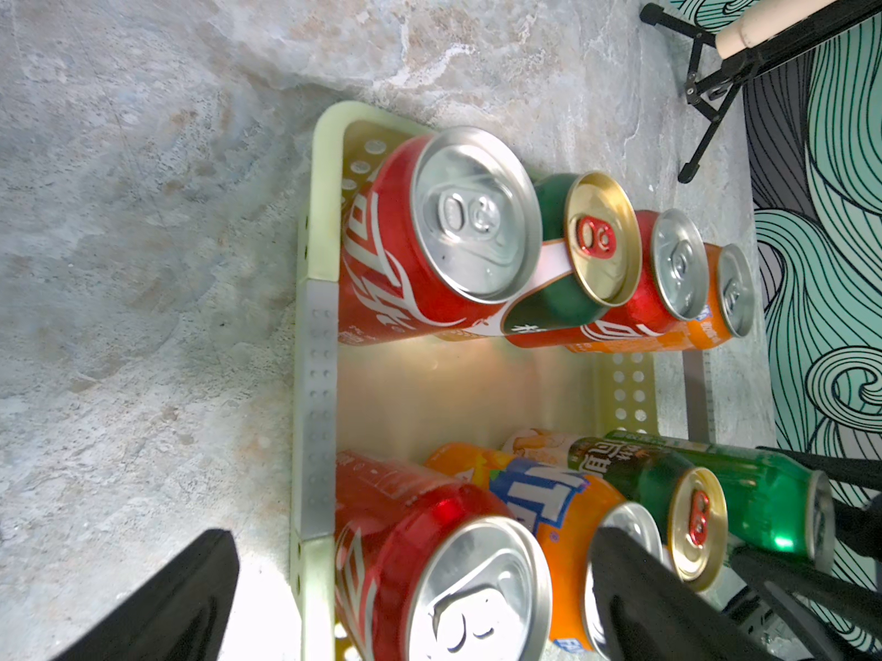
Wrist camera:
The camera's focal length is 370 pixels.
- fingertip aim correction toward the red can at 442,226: Right: 9 mm / up: 65 mm.
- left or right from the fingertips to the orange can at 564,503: Right.
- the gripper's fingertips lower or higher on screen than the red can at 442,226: Lower.
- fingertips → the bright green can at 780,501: 214 mm.
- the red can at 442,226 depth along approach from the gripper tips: 52 mm.
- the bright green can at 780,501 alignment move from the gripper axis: Right: 190 mm / down: 69 mm.
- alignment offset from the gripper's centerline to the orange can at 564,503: Right: 60 mm / down: 33 mm.
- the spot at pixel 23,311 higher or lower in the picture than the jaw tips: Higher.
